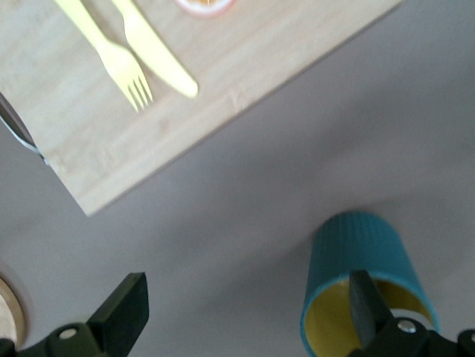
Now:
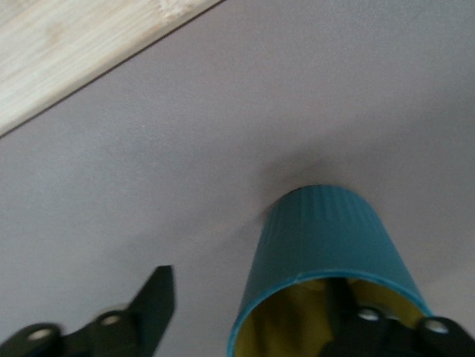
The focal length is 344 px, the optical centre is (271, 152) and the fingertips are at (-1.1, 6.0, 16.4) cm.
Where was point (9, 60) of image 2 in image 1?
[135, 144]
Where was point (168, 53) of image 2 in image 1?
[238, 129]
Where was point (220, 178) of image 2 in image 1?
[279, 212]
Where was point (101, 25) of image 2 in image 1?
[194, 117]
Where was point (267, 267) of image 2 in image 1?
[322, 271]
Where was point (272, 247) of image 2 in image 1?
[323, 258]
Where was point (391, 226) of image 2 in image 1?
[407, 238]
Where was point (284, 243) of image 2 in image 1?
[330, 256]
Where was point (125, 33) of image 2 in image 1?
[209, 120]
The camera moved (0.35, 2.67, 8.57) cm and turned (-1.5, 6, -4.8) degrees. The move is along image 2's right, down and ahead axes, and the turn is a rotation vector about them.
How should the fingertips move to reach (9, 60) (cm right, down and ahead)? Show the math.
Same point in image 1: (135, 144)
Lens distortion: small
With the camera's turn undone = (135, 144) rotated by (1.5, -6, 4.8) degrees = (93, 121)
Parallax in x = 93 - 9 = 84 px
Pixels from centre = 93 - 271 = -178 px
Depth = (focal length · move right - pixels from centre · move ahead) / parallax = (344 · 0.35 - (-178) · 8.57) / 84 = (120.4 - (-1525.46)) / 84 = 1645.86 / 84 = 19.6 cm
Right of the camera ≈ -15.1 cm
Down from the camera ≈ -5.3 cm
Offset = (right, down, depth) - fingertips = (-15.1, -5.3, 19.6) - (-1.1, 6.0, 16.4) = (-14.0, -11.3, 3.2) cm
Between the fingers? no
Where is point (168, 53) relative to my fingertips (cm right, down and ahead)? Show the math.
Same point in image 1: (238, 129)
Lens distortion: small
With the camera's turn undone = (238, 129) rotated by (1.5, -6, 4.8) degrees = (204, 115)
Parallax in y = 115 - 53 = 62 px
Pixels from centre = 115 - 152 = -37 px
Depth = (focal length · move down - pixels from centre · move ahead) / parallax = (344 · 2.67 - (-37) · 8.57) / 62 = (918.48 - (-317.09)) / 62 = 1235.57 / 62 = 19.9 cm
Right of the camera = (x - centre x) · depth / focal length = (168 - 271) · 19.9 / 344 = -6.0 cm
Down from the camera = (y - centre y) · depth / focal length = (53 - 152) · 19.9 / 344 = -5.7 cm
Offset = (right, down, depth) - fingertips = (-6.0, -5.7, 19.9) - (-1.1, 6.0, 16.4) = (-4.9, -11.7, 3.5) cm
Between the fingers? no
